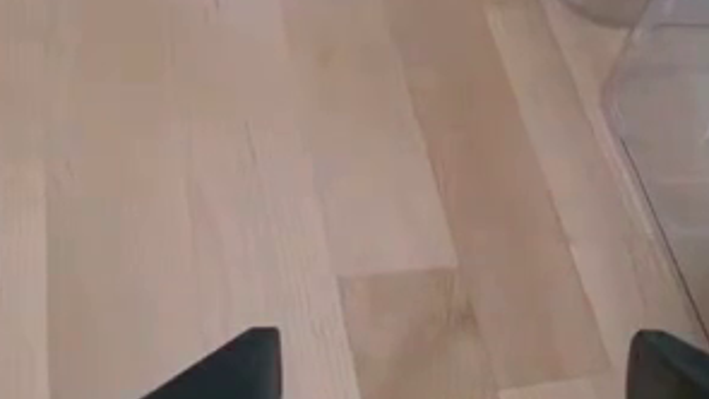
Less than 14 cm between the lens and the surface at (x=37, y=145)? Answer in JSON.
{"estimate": false}

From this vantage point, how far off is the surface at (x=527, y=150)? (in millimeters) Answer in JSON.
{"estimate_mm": 332}

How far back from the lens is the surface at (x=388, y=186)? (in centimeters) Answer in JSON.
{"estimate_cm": 30.5}

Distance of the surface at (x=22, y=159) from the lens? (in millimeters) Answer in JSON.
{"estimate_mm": 277}

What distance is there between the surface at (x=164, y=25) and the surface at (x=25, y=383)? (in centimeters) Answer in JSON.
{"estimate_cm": 15.6}

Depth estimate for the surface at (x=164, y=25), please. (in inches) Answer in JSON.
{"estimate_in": 12.8}

